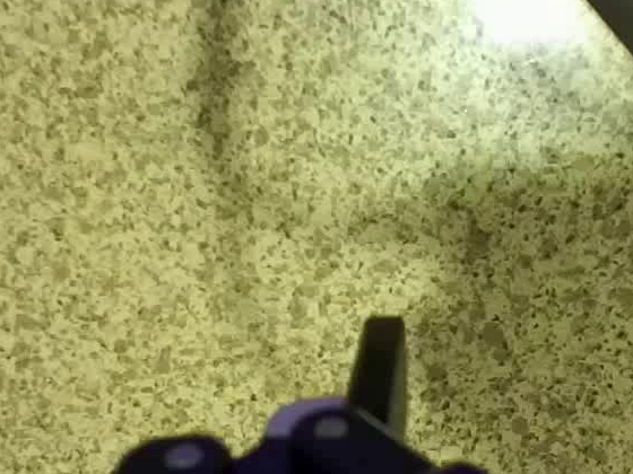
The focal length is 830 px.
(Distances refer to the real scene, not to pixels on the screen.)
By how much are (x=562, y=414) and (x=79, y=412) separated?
0.216 metres

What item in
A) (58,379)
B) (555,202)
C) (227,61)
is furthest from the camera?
(58,379)

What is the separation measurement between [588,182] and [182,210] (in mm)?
171

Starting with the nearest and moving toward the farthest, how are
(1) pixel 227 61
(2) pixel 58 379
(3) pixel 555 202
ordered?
(3) pixel 555 202 → (1) pixel 227 61 → (2) pixel 58 379

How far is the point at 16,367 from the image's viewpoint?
0.402 metres

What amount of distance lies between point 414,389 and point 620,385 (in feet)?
0.293

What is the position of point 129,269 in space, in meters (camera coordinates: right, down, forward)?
(-0.078, 0.014, 0.381)

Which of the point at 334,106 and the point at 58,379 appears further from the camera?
the point at 58,379

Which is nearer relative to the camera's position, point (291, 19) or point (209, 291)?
point (291, 19)

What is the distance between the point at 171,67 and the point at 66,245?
3.59 inches

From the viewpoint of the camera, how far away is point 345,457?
0.109 metres

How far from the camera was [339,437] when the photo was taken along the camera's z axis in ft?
0.373

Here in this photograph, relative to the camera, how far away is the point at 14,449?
0.410 m

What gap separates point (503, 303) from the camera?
343 millimetres

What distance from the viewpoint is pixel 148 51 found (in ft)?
1.187

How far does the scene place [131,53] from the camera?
0.364m

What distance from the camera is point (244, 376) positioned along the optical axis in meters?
0.376

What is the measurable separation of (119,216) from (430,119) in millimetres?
140

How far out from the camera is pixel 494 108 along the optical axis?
331 mm

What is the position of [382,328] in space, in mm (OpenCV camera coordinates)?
(12, 17, 150)

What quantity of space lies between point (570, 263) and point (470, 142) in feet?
0.214

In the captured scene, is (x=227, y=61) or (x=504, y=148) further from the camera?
(x=227, y=61)

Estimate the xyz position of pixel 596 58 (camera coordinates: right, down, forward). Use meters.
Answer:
(0.110, -0.072, 0.317)
